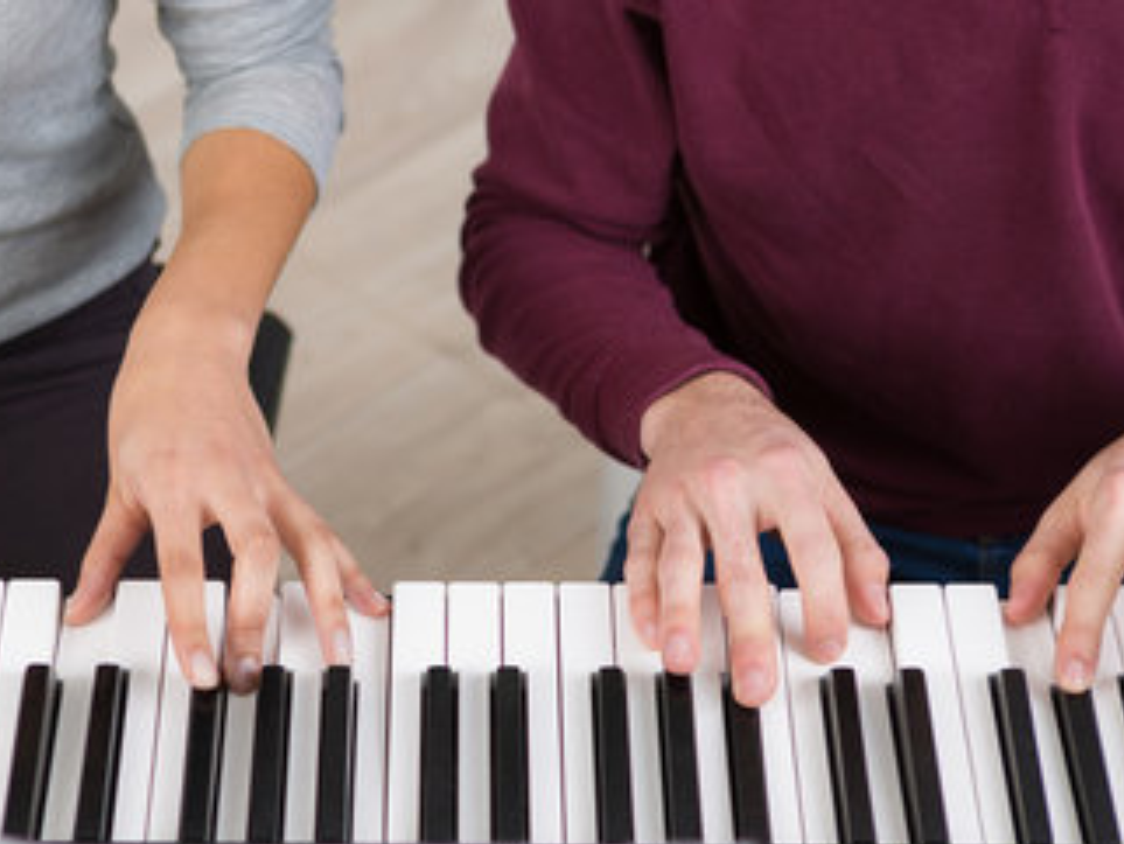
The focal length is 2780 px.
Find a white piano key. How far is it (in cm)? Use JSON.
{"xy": [404, 695], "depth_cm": 119.6}
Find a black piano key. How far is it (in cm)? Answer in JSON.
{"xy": [103, 754], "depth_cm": 117.8}
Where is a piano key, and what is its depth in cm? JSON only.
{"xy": [537, 698], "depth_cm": 119.2}
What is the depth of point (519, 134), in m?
1.409
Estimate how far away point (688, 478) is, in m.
1.234
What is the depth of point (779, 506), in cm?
121.9
